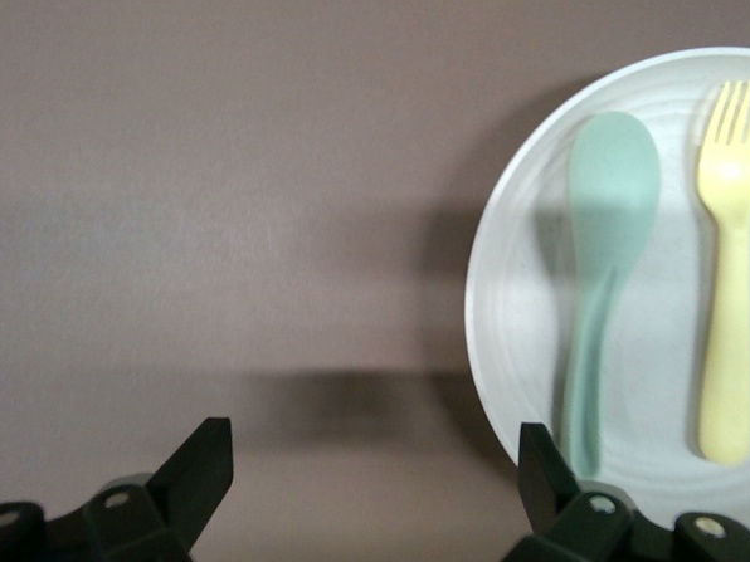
Q: Relative to the gripper, where exactly is the plate at pixel (x=661, y=361): left/right, above/below, ahead/behind? Roughly is fine.
A: 122mm right, 16mm up and 51mm forward
